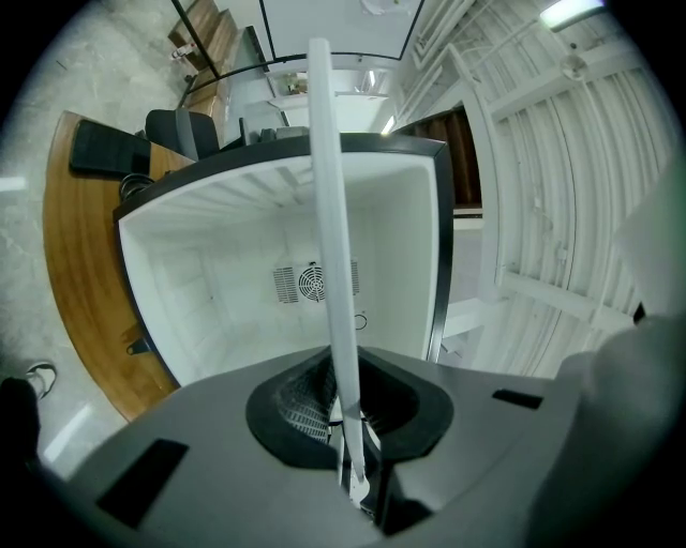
1. Relative to the surface at (398, 347), how far back does the surface at (372, 320) sit, in cm? Tell me briefly.
Around 11.9 cm deeper.
2. Relative to the surface at (366, 173), how far back does the surface at (378, 217) sit, in cm? Tell me briefly.
Around 13.7 cm deeper.
3. Relative to the surface at (284, 158), how far back does the surface at (251, 221) sit, in cm? Tell me briefly.
Around 19.6 cm deeper.
4. depth from camera for the surface at (445, 265)
(Unit: cm) Tell me briefly.
It's 16.6 cm away.
5. Find the real distance, not the image one, between the surface at (445, 265) and the surface at (378, 217). (Unit: cm) Tell me briefly.
Estimated: 17.4 cm.
